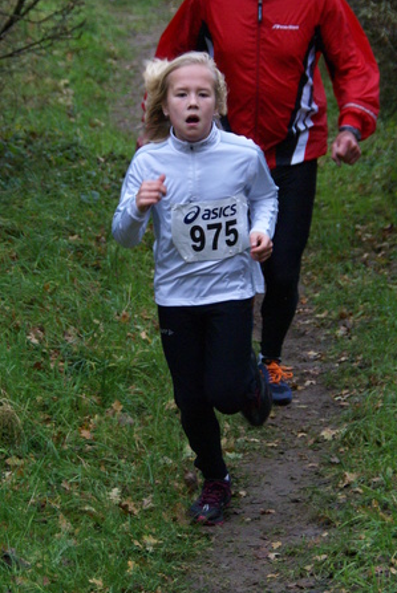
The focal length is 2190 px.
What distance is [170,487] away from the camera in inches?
407

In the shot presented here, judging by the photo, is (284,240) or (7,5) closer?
(284,240)

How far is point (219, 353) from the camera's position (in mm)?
8909

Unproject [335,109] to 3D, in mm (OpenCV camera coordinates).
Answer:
(1602, -2193, 25604)

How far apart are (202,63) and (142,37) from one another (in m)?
23.4

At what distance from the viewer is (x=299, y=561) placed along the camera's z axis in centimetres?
903

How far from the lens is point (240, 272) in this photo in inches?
353

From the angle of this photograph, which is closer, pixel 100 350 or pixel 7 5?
pixel 100 350

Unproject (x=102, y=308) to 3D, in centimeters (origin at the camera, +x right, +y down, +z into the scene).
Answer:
(-59, 7, 1351)

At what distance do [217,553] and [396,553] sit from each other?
1271 millimetres

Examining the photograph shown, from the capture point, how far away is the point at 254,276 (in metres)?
9.10

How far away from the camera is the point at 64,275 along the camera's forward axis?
45.6 feet

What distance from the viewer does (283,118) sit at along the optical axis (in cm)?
1098

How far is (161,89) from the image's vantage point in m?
8.86

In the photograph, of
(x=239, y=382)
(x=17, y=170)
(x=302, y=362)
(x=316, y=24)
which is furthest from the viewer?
(x=17, y=170)

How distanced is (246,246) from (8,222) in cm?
595

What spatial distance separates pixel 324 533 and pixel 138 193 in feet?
6.24

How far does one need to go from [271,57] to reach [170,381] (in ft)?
7.78

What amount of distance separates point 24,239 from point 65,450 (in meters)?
4.15

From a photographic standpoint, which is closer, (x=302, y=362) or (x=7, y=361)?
(x=7, y=361)

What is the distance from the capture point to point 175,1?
122 feet

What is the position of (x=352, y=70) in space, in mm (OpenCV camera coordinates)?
(768, -1126, 10903)

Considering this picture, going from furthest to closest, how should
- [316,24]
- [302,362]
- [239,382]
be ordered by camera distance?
[302,362] → [316,24] → [239,382]
